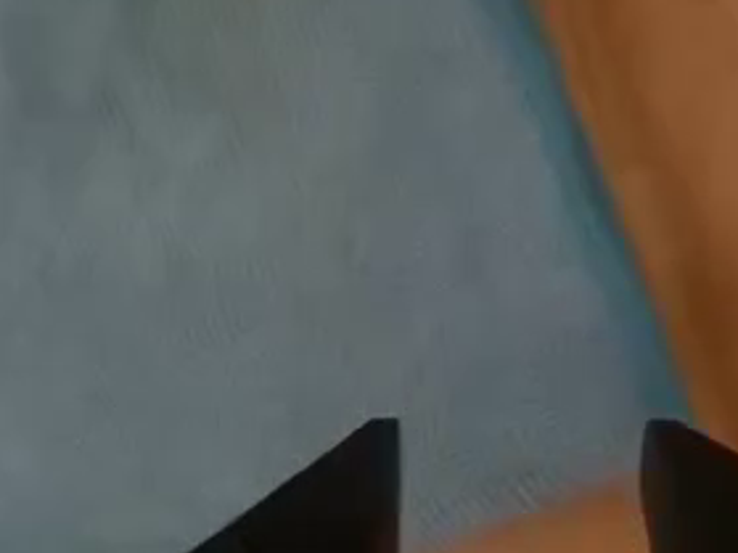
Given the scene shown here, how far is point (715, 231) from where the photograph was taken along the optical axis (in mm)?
131

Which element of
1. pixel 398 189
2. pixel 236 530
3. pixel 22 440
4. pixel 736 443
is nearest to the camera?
pixel 236 530

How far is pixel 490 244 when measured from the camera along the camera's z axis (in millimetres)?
144

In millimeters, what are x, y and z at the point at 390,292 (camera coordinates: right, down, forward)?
(4, 3, 150)

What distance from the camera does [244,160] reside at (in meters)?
0.161

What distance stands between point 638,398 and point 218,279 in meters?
0.079

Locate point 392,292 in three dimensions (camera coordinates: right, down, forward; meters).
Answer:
(0.005, 0.003, 0.150)

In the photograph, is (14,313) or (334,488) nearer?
(334,488)

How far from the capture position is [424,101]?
15.0cm

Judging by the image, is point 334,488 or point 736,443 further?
point 736,443

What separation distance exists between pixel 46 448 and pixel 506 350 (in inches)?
3.70

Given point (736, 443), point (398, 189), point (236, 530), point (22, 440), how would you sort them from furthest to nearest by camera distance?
point (22, 440)
point (398, 189)
point (736, 443)
point (236, 530)

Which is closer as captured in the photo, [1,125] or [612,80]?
[612,80]

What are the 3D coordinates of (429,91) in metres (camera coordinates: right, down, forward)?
(0.011, -0.032, 0.149)

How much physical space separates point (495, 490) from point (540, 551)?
0.012 metres

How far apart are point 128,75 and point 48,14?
0.023m

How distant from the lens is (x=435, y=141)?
148 millimetres

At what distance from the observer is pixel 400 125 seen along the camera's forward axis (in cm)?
15.1

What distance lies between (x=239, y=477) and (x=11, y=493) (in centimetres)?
5.1

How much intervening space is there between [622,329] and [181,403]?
82mm

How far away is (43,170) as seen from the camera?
0.177 meters

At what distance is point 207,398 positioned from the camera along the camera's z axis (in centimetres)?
16.1

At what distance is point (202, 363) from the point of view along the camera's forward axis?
0.532ft
